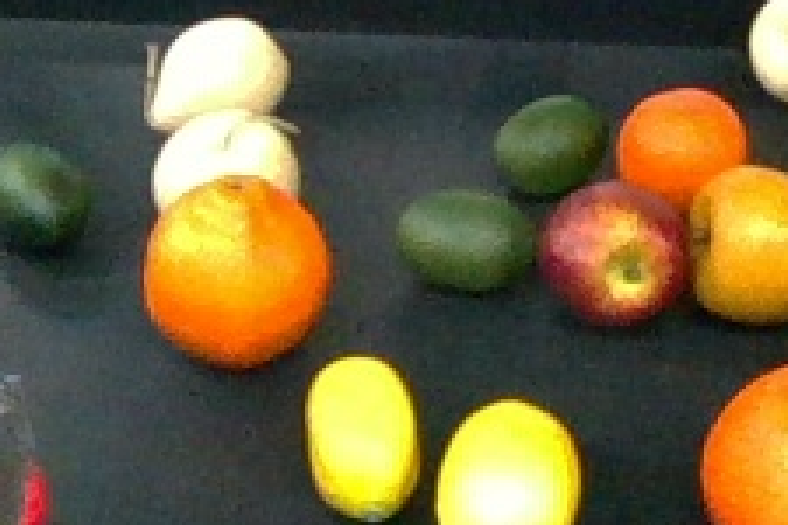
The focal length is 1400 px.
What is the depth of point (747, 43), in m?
1.074
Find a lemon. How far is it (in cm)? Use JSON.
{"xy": [513, 477], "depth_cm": 61.7}
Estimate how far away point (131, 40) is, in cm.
106.8
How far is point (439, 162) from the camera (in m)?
0.924
